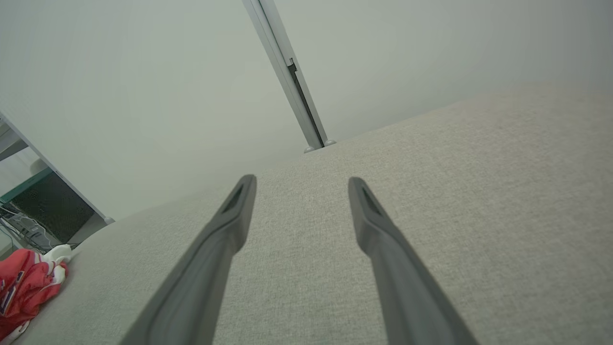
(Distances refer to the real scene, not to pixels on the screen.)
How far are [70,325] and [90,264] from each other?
0.154 m

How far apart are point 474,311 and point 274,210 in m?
0.225

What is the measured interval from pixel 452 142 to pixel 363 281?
21.1cm

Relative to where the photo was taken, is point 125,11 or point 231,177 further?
point 231,177

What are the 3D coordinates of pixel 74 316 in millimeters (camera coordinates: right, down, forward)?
(-313, 199, 297)

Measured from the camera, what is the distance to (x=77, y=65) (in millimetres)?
667

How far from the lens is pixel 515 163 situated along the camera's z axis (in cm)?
22.5

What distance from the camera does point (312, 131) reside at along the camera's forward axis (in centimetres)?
72.0

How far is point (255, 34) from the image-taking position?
589 mm

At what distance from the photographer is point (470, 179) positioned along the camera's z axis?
229 millimetres

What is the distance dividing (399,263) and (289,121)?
662 millimetres

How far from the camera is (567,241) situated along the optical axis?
6.02 inches

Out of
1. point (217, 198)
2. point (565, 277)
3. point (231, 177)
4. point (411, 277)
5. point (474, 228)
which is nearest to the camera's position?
point (411, 277)

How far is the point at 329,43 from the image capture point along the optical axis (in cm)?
58.5

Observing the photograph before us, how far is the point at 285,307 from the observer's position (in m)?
0.194

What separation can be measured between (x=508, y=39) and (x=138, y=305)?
34.08 inches

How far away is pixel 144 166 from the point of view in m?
0.839

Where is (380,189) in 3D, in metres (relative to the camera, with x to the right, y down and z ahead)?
(0.084, 0.023, 0.265)

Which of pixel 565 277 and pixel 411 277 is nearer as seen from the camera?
pixel 411 277

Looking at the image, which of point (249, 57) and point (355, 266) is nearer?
point (355, 266)

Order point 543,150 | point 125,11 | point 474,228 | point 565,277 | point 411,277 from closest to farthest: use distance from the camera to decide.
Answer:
point 411,277, point 565,277, point 474,228, point 543,150, point 125,11

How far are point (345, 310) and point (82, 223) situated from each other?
2.483 m

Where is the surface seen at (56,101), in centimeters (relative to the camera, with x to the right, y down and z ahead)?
(-82.7, -22.5, 73.5)
